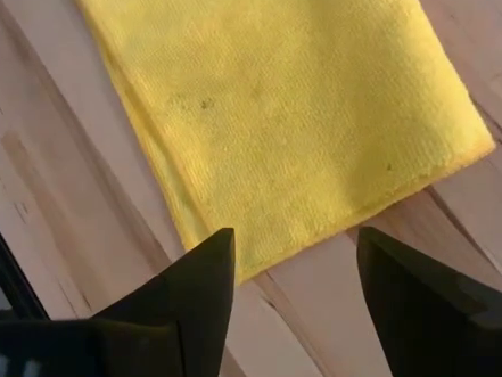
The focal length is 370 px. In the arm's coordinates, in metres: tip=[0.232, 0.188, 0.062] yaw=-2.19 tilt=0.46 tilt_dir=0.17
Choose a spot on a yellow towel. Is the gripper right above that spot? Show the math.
Yellow towel: at (302, 114)
Where the gripper would land: (333, 215)
Error right in the image ≈ -0.016 m
Error up in the image ≈ 0.047 m
Image right, in the arm's axes = (cos(yaw), sin(yaw)) = (cos(-2.19), sin(-2.19)) = (-0.580, -0.814)
Image up, in the arm's axes = (-sin(yaw), cos(yaw)) = (0.814, -0.580)
Move = error right × image right + error up × image up = -0.016 × (-0.580, -0.814) + 0.047 × (0.814, -0.580) = (0.048, -0.014) m
Target = tip + move = (0.232, 0.188) + (0.048, -0.014) = (0.280, 0.174) m
Length of the move = √(0.048² + (-0.014)²) = 0.050 m
Lined up (within 0.02 m)? 0.050 ≥ 0.02, so no
